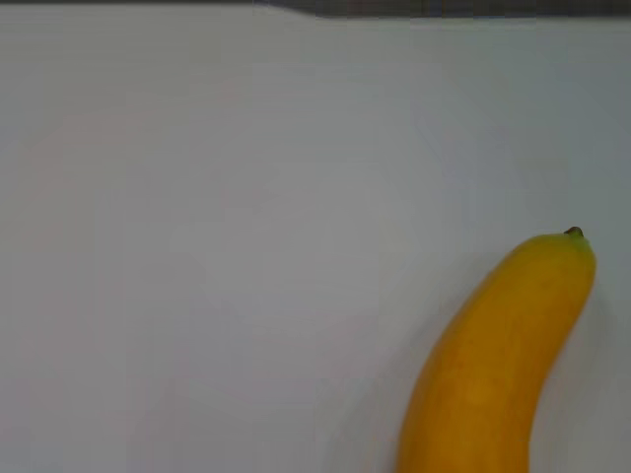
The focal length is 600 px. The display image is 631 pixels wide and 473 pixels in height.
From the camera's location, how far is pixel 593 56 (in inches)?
17.00

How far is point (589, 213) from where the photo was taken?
33.1 cm

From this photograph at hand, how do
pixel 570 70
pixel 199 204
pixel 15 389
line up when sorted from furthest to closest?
1. pixel 570 70
2. pixel 199 204
3. pixel 15 389

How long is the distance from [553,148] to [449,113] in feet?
0.219

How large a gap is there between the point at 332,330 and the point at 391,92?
0.191 m

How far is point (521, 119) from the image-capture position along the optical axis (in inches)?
15.24

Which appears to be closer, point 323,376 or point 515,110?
point 323,376

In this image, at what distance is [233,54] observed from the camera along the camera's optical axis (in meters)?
0.424

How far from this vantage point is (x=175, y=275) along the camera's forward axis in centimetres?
30.0

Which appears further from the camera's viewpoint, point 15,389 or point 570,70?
point 570,70

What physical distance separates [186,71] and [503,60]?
0.222 m

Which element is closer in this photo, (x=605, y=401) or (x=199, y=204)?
(x=605, y=401)

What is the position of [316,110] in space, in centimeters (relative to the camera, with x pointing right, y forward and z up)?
(0.5, 38.5, 8.2)

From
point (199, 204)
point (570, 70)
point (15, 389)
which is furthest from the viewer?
point (570, 70)

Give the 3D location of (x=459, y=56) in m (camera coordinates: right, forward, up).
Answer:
(0.108, 0.431, 0.130)

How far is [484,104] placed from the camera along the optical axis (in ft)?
1.299

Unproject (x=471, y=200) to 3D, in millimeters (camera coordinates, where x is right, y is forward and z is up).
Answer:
(91, 336, 22)

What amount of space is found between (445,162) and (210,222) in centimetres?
14.2

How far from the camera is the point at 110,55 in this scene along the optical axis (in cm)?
41.9

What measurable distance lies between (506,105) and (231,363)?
251 millimetres

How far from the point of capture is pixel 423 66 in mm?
423

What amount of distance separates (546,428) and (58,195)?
272 millimetres

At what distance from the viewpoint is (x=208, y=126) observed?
37.3cm
